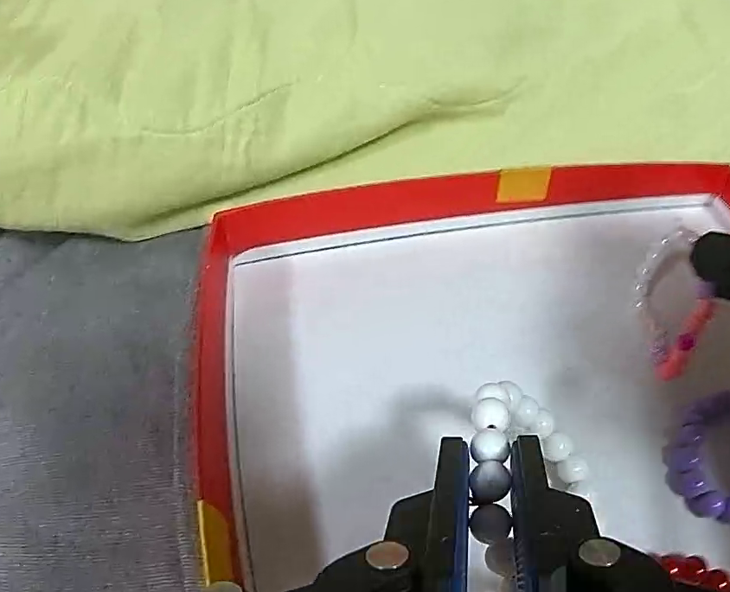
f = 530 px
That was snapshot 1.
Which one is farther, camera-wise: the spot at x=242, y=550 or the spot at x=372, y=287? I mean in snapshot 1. the spot at x=372, y=287
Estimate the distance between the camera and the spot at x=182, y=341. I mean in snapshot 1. approx. 21.0 cm
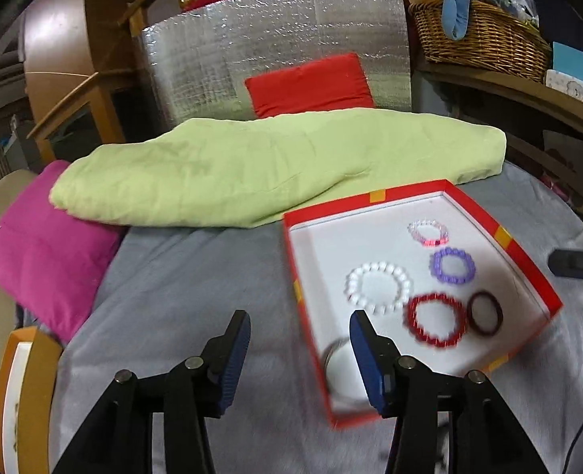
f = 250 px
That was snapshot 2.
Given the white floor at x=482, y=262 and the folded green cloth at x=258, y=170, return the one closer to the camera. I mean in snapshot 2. the white floor
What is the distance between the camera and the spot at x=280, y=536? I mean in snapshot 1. approx. 15.0 cm
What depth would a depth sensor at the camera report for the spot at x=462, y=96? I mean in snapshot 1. approx. 25.0 cm
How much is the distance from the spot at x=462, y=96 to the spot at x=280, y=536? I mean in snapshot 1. approx. 21.3 cm
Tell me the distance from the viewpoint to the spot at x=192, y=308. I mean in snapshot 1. approx. 22.2 cm
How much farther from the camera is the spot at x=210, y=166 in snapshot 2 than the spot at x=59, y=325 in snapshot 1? 14.5 cm
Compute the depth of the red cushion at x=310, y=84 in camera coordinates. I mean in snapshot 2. approx. 71.2 cm
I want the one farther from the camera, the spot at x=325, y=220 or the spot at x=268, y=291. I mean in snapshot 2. the spot at x=325, y=220
